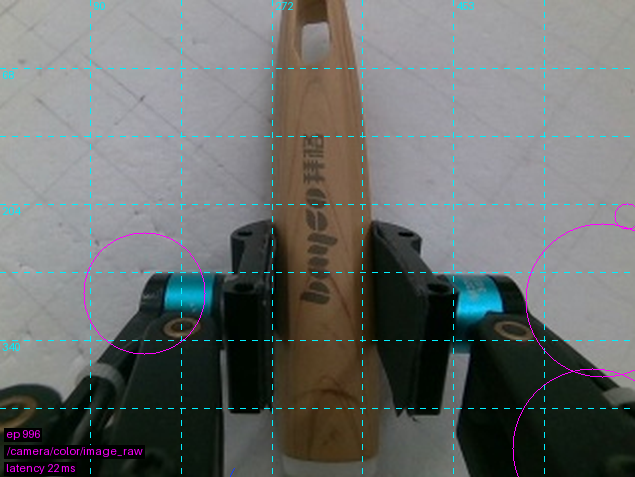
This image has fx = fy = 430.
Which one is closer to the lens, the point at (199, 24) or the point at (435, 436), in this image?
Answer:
The point at (435, 436), it seems.
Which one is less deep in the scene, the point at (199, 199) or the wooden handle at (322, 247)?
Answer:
The wooden handle at (322, 247) is nearer.
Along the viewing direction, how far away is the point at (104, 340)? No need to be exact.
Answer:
Looks like 0.10 m.
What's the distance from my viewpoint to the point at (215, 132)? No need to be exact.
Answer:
Maybe 0.12 m.
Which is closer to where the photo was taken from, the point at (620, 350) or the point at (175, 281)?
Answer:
The point at (175, 281) is closest.
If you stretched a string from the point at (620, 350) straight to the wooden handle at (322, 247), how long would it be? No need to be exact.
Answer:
It comes to 0.08 m.
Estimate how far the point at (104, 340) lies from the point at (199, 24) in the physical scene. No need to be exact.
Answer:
Close to 0.10 m.
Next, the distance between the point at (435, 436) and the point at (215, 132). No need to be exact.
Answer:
Somewhere around 0.10 m.
